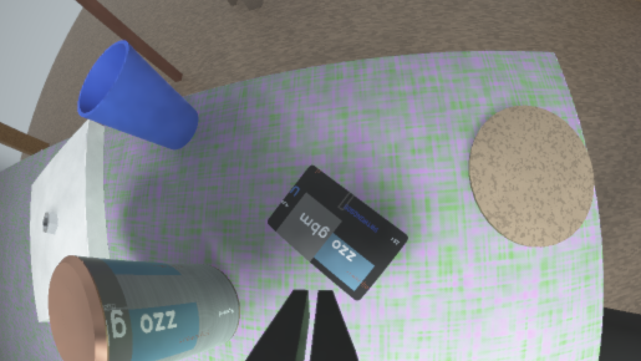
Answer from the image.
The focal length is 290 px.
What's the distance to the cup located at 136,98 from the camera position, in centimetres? 17.7 cm
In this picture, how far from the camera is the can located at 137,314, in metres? 0.109 m
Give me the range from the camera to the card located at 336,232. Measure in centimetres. 19.2 cm
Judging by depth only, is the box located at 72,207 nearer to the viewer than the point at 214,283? No
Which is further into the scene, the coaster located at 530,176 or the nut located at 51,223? The nut
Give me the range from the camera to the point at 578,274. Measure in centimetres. 13.5 cm
